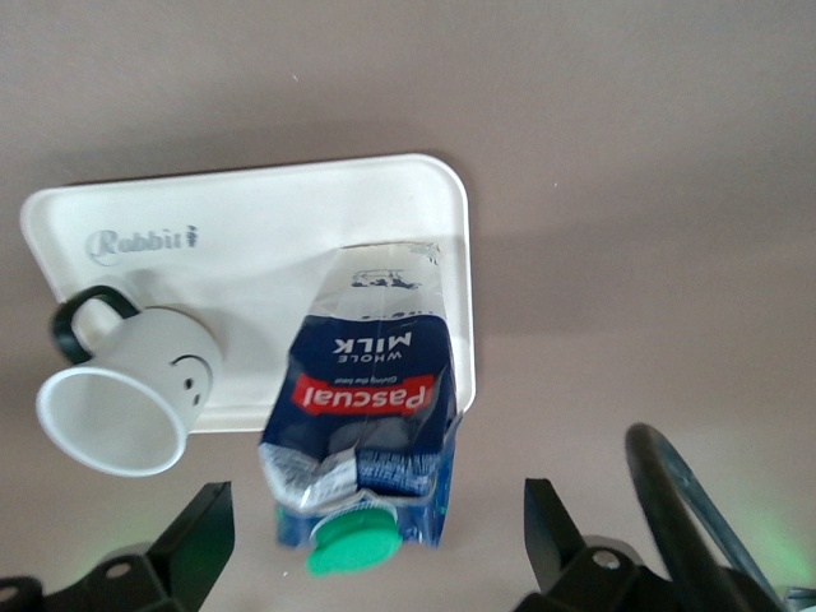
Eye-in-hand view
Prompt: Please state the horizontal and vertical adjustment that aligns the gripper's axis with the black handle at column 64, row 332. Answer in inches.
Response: Left: 8.2 inches; up: 1.1 inches

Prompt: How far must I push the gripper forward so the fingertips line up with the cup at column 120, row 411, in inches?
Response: 7.4 inches

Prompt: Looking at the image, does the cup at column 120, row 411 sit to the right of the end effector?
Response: No

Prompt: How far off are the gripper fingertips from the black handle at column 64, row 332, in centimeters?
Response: 25.8 centimeters

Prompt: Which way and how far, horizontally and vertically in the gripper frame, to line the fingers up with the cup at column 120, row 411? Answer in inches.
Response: Left: 7.8 inches; down: 1.4 inches

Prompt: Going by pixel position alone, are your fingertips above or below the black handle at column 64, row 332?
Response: Below

